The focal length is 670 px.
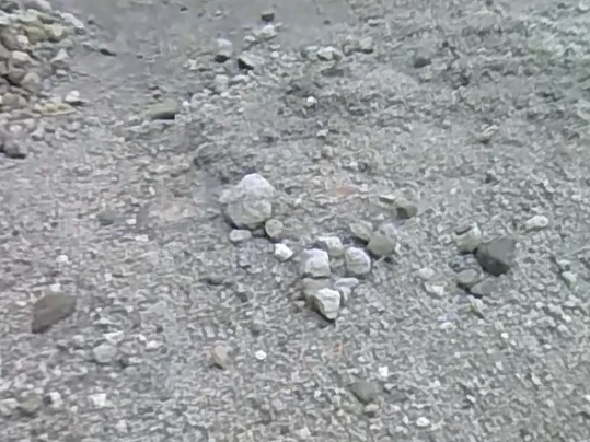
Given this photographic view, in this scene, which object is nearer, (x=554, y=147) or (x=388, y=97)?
(x=554, y=147)

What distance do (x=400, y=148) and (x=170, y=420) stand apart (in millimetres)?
1107

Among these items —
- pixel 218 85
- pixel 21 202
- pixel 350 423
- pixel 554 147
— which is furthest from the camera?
pixel 218 85

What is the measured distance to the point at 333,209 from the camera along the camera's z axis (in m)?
1.743

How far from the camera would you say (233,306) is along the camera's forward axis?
1569 millimetres

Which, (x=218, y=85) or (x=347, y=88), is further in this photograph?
(x=218, y=85)

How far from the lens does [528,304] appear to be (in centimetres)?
142.8

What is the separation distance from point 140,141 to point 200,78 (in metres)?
0.663

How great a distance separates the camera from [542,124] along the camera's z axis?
1925 mm

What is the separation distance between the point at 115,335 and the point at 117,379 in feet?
0.401

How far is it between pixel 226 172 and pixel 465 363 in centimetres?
103.1

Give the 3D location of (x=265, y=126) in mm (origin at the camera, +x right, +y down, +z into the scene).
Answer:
(-97, -312, 2214)

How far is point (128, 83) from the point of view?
2.823m

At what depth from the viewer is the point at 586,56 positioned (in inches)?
85.51

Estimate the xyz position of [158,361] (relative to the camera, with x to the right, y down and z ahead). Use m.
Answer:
(-0.297, 0.306, 1.470)

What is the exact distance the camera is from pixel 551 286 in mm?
1454

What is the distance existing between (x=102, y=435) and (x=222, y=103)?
1.360m

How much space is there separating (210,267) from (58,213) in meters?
0.555

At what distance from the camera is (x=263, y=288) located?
159.5cm

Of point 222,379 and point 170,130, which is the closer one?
point 222,379

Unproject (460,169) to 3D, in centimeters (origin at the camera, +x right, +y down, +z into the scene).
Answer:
(47.0, -14.8, 189.8)

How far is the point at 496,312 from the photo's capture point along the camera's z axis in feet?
4.677

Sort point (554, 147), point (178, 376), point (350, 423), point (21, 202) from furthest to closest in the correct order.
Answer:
point (21, 202) → point (554, 147) → point (178, 376) → point (350, 423)
